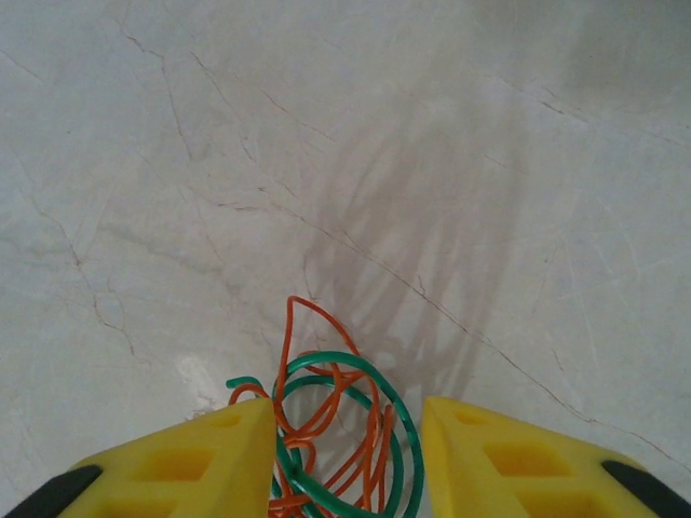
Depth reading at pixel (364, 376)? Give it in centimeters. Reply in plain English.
I'd say 13.8 centimetres.
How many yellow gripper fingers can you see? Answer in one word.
Two
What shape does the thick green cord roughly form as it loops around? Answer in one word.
Circle
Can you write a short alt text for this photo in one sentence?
A tangle of orange and green cord sits between yellow gripper fingers above a pale, cracked-looking surface.
